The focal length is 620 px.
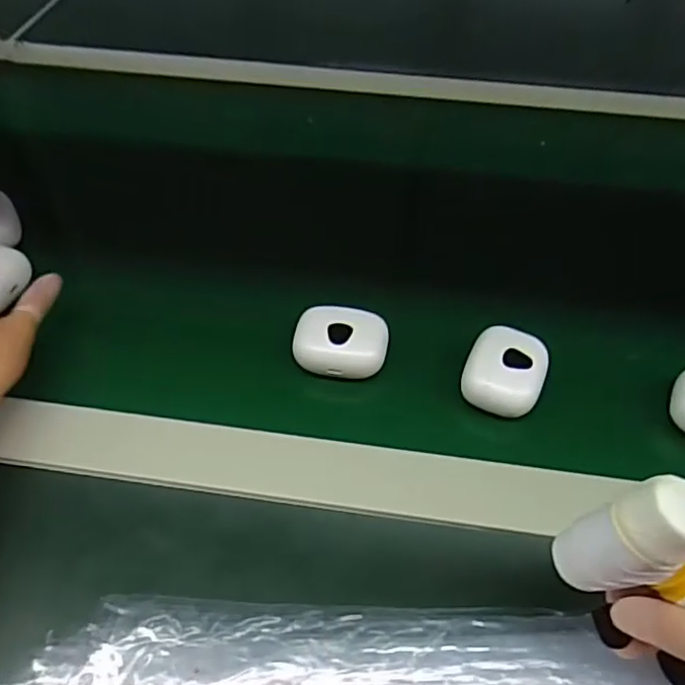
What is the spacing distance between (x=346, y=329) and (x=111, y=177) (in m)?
0.419

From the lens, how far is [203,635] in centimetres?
29.1

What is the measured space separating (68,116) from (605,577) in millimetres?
676

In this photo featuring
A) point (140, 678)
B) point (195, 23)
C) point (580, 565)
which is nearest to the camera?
point (580, 565)

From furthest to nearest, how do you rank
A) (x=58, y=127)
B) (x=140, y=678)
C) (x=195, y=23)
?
1. (x=195, y=23)
2. (x=58, y=127)
3. (x=140, y=678)

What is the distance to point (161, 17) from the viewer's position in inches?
36.96

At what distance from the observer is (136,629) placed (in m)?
0.289

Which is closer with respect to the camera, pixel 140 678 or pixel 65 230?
pixel 140 678

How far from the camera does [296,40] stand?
1.004 meters

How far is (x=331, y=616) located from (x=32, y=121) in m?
0.628

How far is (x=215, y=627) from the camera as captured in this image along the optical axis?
29.3 cm

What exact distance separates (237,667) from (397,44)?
983 millimetres

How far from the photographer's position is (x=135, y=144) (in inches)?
26.45

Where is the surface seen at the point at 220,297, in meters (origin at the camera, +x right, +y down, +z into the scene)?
(-0.140, -0.052, 0.704)

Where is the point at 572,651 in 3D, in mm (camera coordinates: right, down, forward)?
(106, 142, 283)

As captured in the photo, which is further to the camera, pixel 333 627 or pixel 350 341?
pixel 350 341

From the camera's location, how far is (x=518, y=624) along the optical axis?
0.293 m

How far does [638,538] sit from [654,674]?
4.24 inches

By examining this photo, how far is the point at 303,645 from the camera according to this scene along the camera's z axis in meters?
0.289

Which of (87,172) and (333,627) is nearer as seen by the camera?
(333,627)

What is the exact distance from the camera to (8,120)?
68.3 cm

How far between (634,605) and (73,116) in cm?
68.3

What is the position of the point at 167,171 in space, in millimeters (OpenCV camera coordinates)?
(-193, -188, 679)
